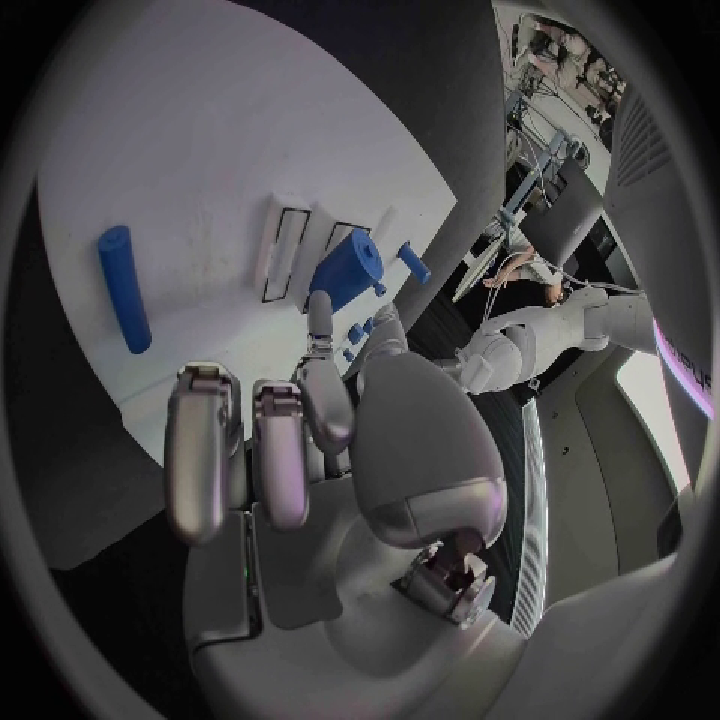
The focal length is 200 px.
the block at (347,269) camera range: 0.12 metres
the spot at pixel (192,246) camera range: 0.08 metres
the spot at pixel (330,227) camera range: 0.12 metres
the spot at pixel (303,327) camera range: 0.21 metres
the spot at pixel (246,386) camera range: 0.20 metres
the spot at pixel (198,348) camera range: 0.12 metres
